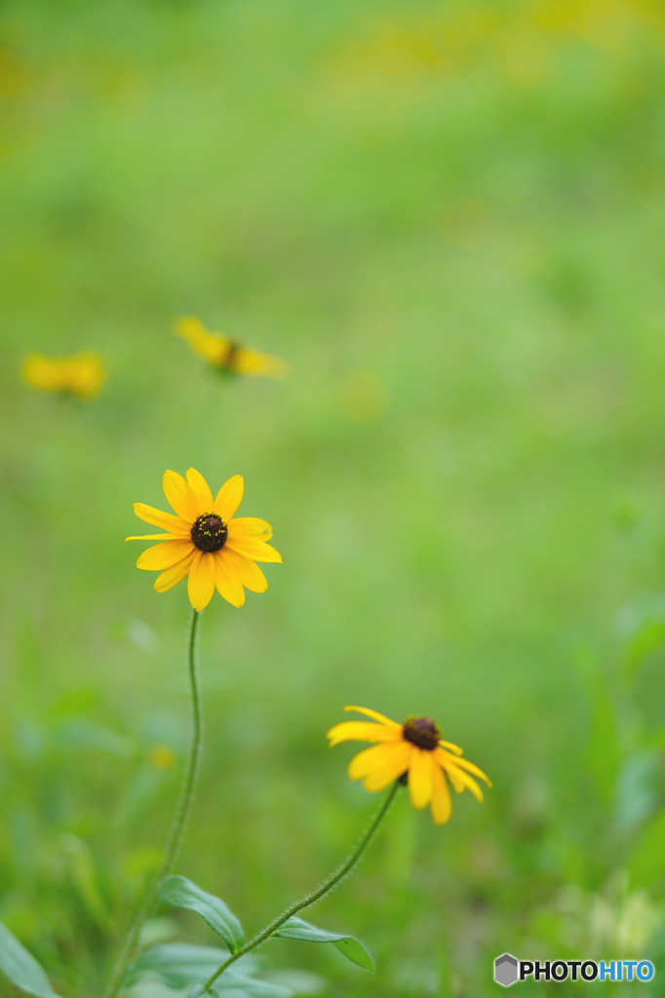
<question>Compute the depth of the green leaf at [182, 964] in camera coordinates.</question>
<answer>57.0 centimeters</answer>
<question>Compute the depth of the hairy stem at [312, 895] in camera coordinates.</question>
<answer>49.0 centimeters</answer>
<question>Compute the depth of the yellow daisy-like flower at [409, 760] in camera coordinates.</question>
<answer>49.2 centimeters</answer>
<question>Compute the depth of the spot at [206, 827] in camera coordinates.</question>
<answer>83.7 centimeters</answer>
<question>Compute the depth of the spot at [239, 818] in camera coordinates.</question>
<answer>85.2 centimeters</answer>
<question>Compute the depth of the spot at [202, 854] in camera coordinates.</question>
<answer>81.0 centimeters</answer>
